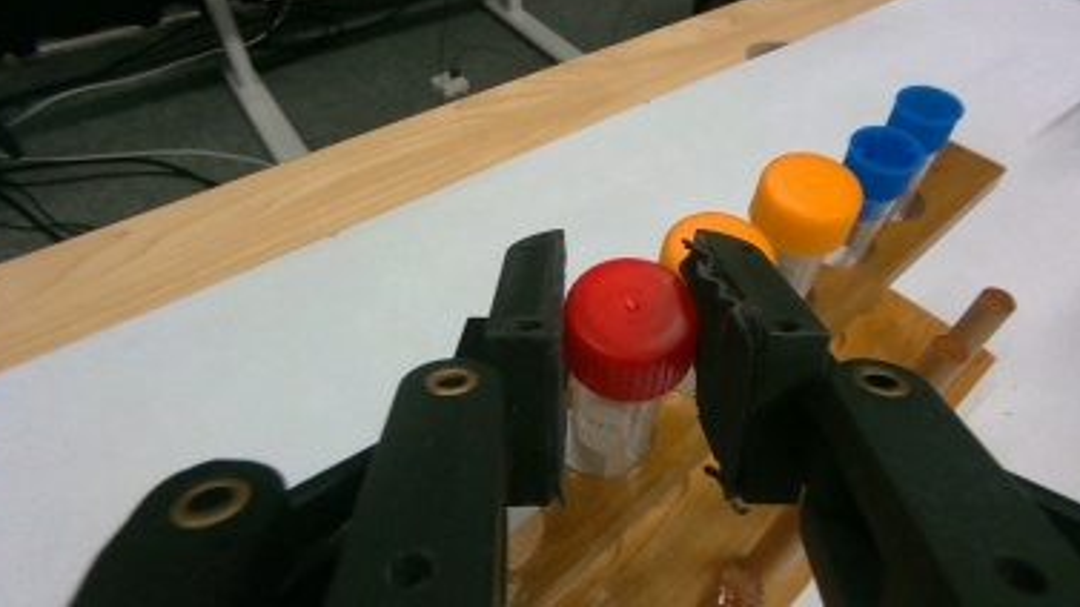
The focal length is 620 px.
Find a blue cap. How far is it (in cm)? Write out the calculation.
Pixel: (883, 158)
Endpoints: (885, 127), (885, 198)
Size in pixels = 198 - 127 = 71 px
Actual size: about 1.8 cm
Distance from the camera = focal length * actual size / size in pixels = 620 * 1.8 / 71 = 15.7 cm
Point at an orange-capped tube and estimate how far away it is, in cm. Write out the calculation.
Pixel: (809, 190)
Endpoints: (758, 183), (841, 244)
Size in pixels = sqrt((841 - 758)^2 + (244 - 183)^2) = 103 px
Actual size: about 2.1 cm
Distance from the camera = focal length * actual size / size in pixels = 620 * 2.1 / 103 = 12.6 cm
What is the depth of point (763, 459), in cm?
7.7
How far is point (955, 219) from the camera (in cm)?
18.7
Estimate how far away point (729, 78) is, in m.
0.403
